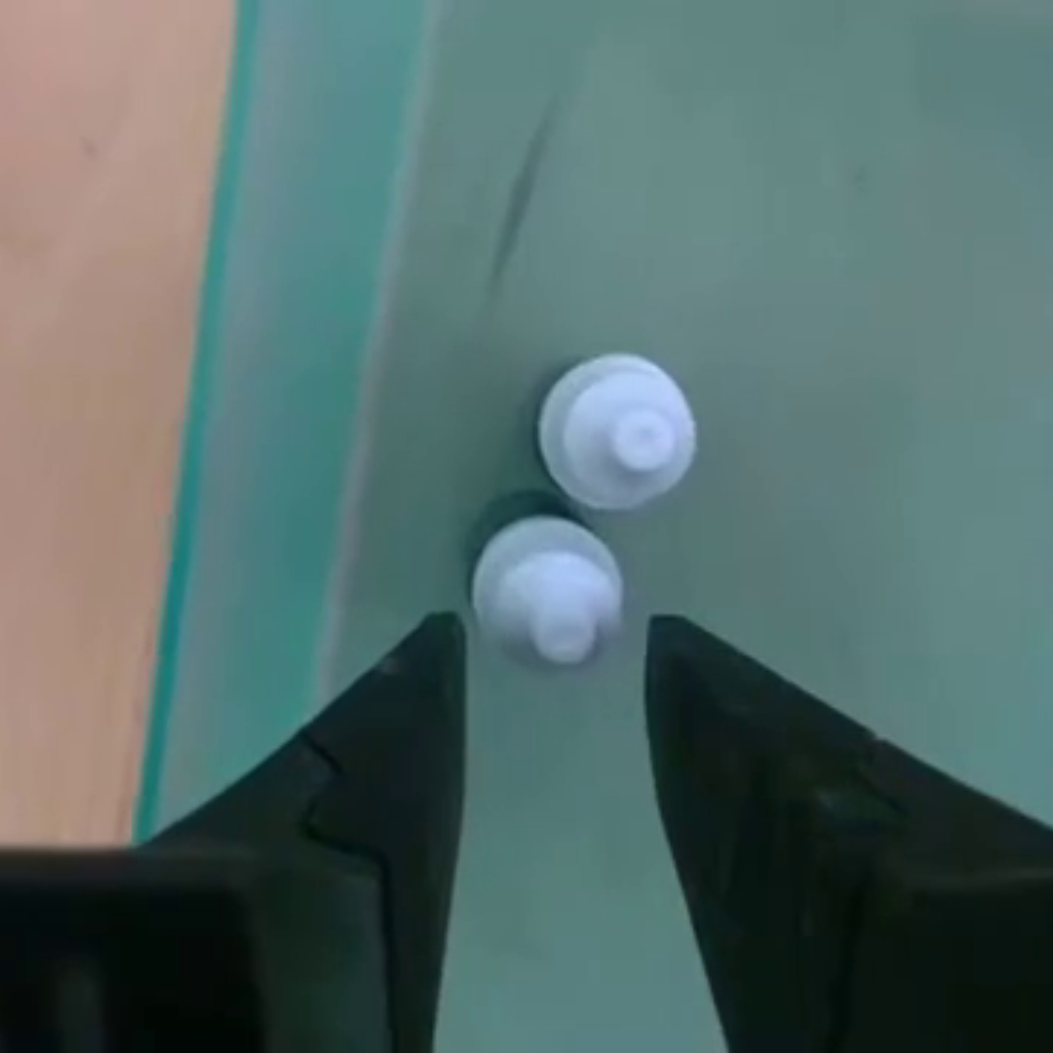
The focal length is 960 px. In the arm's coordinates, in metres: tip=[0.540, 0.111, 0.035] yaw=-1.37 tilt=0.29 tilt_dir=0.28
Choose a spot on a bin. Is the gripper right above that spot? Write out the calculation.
Bin: pixel (1045, 440)
Going straight down, the gripper lands at: (536, 656)
Gap right in the picture ≈ 0.076 m
Gap up in the picture ≈ 0.029 m
Picture right, in the arm's axes = (cos(yaw), sin(yaw)) = (cos(-1.37), sin(-1.37)) = (0.199, -0.980)
Picture up, in the arm's axes = (-sin(yaw), cos(yaw)) = (0.980, 0.199)
Move = gap right × picture right + gap up × picture up = 0.076 × (0.199, -0.980) + 0.029 × (0.980, 0.199) = (0.044, -0.069) m
New position = tip + move = (0.540, 0.111) + (0.044, -0.069) = (0.584, 0.042) m
Length of the move = √(0.044² + (-0.069)²) = 0.082 m
Lined up (within 0.02 m)? 0.082 ≥ 0.02, so no
